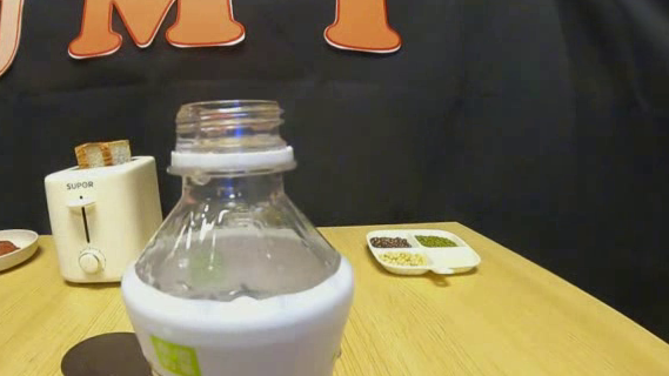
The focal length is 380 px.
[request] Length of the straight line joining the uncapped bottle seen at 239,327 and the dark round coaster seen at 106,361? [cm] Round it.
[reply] 26 centimetres
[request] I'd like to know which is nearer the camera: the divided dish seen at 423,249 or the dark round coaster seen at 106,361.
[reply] the dark round coaster
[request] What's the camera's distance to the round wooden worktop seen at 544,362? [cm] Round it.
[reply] 28 centimetres
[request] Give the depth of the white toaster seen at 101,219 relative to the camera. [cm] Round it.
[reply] 38 centimetres
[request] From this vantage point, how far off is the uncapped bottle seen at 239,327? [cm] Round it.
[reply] 7 centimetres
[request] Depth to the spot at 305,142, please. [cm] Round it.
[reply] 67 centimetres
